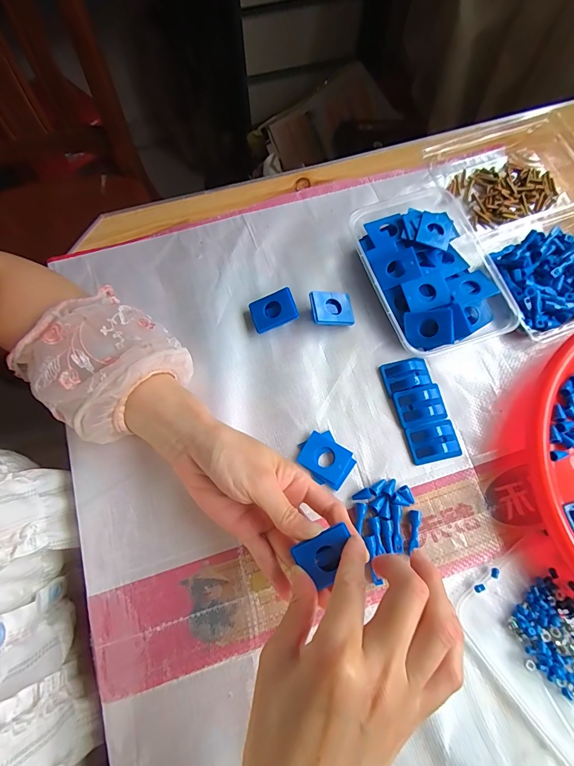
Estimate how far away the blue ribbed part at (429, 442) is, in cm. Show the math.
Edge pixels: (408, 449), (457, 437)
True span ≈ 4.5 cm
Apparent span = sqrt((457 - 408)^2 + (449 - 437)^2) = 50 px
Focal length ≈ 370 px
Distance from the camera = focal length * true span / apparent span = 370 * 4.5 / 50 = 33.3 cm
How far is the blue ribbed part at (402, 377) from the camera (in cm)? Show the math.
Edge pixels: (382, 382), (426, 366)
True span ≈ 4.4 cm
Apparent span = sqrt((426 - 382)^2 + (382 - 366)^2) = 47 px
Distance from the camera = focal length * true span / apparent span = 370 * 4.4 / 47 = 34.6 cm
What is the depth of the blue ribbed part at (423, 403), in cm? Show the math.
Edge pixels: (395, 411), (442, 399)
True span ≈ 4.5 cm
Apparent span = sqrt((442 - 395)^2 + (411 - 399)^2) = 49 px
Distance from the camera = focal length * true span / apparent span = 370 * 4.5 / 49 = 34.0 cm
